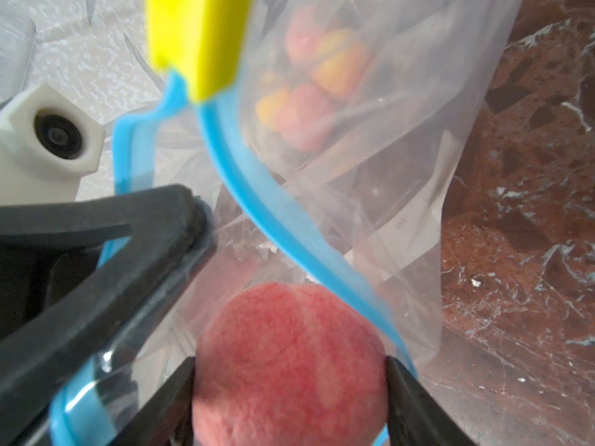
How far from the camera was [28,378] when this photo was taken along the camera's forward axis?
0.05 meters

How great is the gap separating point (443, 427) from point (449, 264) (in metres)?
0.19

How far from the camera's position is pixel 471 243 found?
217 millimetres

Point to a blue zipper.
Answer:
(250, 193)

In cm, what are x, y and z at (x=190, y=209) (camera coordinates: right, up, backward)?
(-2.6, 0.3, -6.1)

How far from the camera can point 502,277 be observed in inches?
7.86

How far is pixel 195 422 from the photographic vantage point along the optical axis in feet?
0.26

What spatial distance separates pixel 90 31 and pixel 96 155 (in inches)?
17.68

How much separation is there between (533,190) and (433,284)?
0.10 meters

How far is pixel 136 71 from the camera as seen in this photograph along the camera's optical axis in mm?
453

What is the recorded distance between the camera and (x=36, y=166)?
106 mm

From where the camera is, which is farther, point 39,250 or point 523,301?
point 523,301

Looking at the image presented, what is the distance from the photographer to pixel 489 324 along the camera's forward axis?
0.655 ft

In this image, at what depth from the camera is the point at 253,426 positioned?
6.8 cm

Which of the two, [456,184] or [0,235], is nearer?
[0,235]

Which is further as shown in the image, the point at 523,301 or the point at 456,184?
the point at 456,184

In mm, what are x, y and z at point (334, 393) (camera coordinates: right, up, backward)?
(11, -47, -74)

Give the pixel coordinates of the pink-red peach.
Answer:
[287, 366]

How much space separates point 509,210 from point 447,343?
0.367ft
